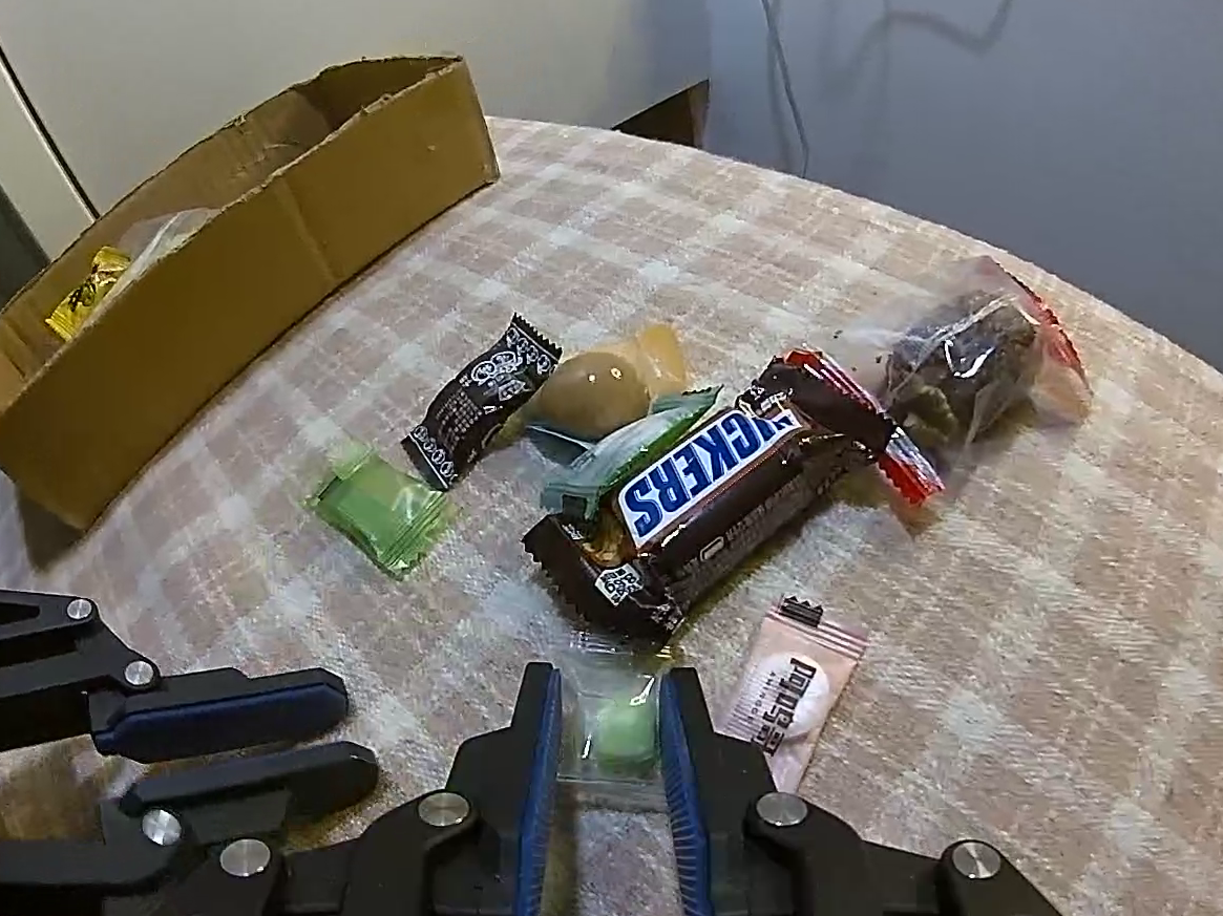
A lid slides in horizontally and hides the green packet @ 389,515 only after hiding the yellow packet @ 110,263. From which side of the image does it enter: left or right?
left
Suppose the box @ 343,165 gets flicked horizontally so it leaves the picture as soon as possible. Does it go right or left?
left
